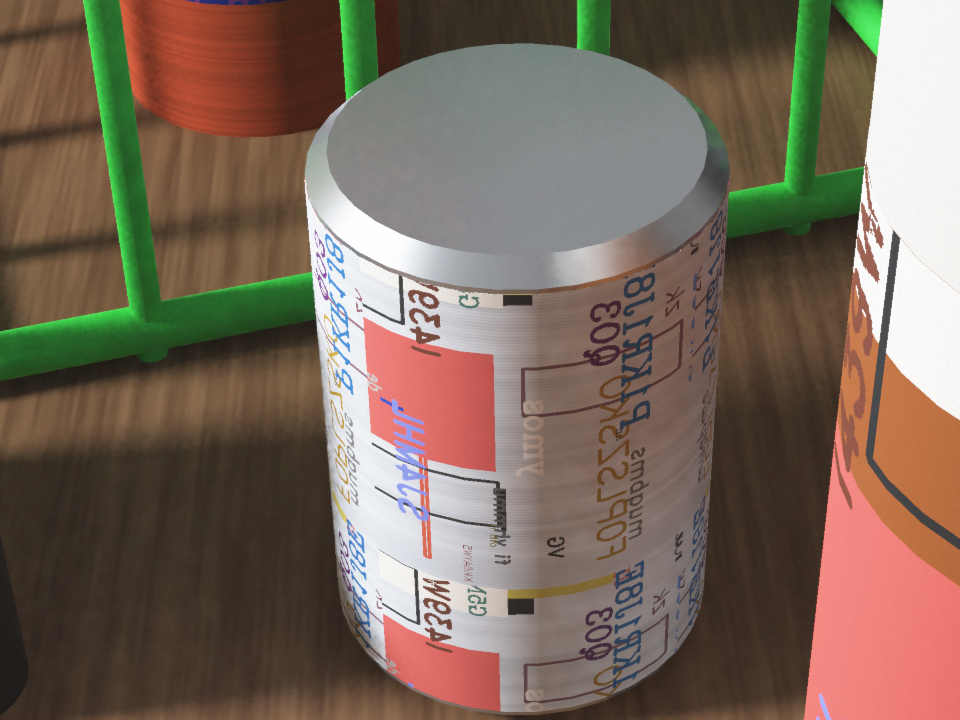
Which one is closer to the lens, pixel <945, 552> or the can at <519, 369>, in this image? -> pixel <945, 552>
Which one is closer to the lens, pixel <918, 534> or pixel <625, 277>, in this image? -> pixel <918, 534>
Which one is closer to the lens, pixel <202, 701> or pixel <420, 260>, in this image? -> pixel <420, 260>
depth from camera for pixel <184, 34>
(in centimetres) Just the number. -> 57.0
Give me the depth of pixel <141, 405>. (in centimetres) Just the number. -> 50.1
Next, the distance between pixel <625, 277> and the can at <519, 369>. (in centimetres) Just the number. -> 2.4
Report the point-to-point distance between pixel <184, 34> and pixel <918, 534>. (in centimetres) Just the number. -> 32.0
